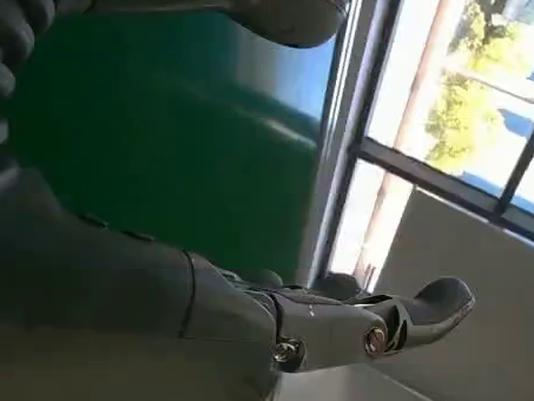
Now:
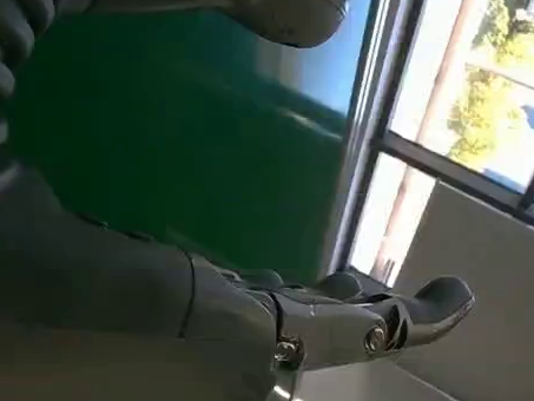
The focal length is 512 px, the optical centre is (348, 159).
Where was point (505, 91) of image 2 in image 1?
[481, 94]
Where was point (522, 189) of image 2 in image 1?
[499, 192]
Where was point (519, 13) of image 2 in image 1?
[494, 18]
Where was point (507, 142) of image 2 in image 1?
[485, 144]
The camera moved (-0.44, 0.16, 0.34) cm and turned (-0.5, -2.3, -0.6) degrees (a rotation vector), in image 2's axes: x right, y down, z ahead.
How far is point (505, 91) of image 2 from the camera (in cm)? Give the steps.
In image 1: (481, 94)
Lens distortion: small
Without the rotation = (481, 94) rotated by (0.5, 2.3, 0.6) degrees = (504, 90)
Parallax in x = 504 - 505 = -1 px, too small to triangulate
Depth ≈ 294.9 cm
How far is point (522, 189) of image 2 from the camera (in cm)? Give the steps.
In image 1: (499, 192)
Lens distortion: small
Without the rotation = (499, 192) rotated by (0.5, 2.3, 0.6) degrees = (521, 190)
Parallax in x = 521 - 522 = -1 px, too small to triangulate
Depth ≈ 314.6 cm
